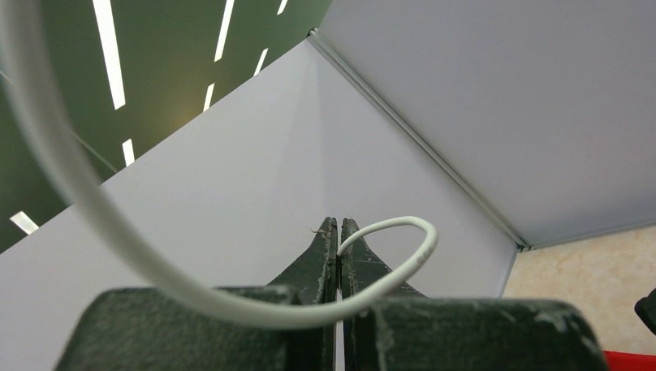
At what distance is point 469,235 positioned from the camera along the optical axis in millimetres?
1058

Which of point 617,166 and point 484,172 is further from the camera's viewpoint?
point 484,172

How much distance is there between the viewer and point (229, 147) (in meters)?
0.847

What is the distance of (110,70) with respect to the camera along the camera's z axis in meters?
2.556

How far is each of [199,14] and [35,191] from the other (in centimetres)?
188.9

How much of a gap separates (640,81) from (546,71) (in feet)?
0.549

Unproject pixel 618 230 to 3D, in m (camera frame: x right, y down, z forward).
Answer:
(0.716, 0.112, 0.831)

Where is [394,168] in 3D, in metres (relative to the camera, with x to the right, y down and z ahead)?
(0.198, -0.050, 1.030)

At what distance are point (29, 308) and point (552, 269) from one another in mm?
1104

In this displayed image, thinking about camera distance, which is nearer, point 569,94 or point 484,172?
point 569,94

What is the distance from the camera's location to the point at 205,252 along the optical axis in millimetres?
742

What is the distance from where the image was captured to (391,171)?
101.9cm

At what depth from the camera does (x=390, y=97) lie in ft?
3.487

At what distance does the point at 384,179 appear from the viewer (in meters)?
0.998

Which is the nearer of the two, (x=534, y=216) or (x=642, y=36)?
(x=642, y=36)

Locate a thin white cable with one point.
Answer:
(429,243)

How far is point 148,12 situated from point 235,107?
85.37 inches

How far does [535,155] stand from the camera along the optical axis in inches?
35.52
